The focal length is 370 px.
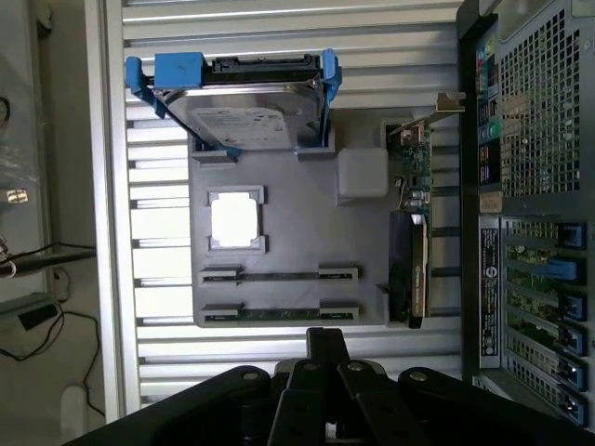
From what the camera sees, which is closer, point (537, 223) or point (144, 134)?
point (537, 223)

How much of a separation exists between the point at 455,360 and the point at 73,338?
4.271 feet

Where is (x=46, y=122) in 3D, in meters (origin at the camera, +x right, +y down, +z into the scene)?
(-0.804, -0.337, 1.160)

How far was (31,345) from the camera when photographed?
124.9cm

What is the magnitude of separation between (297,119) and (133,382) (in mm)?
311

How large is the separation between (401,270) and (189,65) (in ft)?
0.708

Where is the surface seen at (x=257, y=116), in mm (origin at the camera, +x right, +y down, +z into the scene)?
(-27, -76, 251)

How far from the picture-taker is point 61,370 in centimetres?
124.8

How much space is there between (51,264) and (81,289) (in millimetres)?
816

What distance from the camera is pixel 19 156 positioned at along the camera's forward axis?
3.559 feet

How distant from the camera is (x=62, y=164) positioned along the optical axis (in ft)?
3.864

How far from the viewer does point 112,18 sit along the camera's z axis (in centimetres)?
36.4

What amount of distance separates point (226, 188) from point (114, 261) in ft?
0.473

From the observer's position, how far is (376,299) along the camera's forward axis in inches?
13.81

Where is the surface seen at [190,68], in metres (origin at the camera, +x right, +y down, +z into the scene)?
(-0.059, -0.088, 0.201)

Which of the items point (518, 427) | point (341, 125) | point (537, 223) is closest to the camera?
point (518, 427)

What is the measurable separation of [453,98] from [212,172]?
0.734 ft

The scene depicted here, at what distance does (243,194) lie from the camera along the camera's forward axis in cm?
34.4

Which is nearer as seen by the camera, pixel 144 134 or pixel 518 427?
pixel 518 427

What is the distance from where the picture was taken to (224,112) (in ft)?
0.790

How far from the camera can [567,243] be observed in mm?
214

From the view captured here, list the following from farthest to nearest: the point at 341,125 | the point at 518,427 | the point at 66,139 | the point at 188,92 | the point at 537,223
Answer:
the point at 66,139 > the point at 341,125 > the point at 537,223 > the point at 188,92 > the point at 518,427

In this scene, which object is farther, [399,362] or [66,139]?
[66,139]
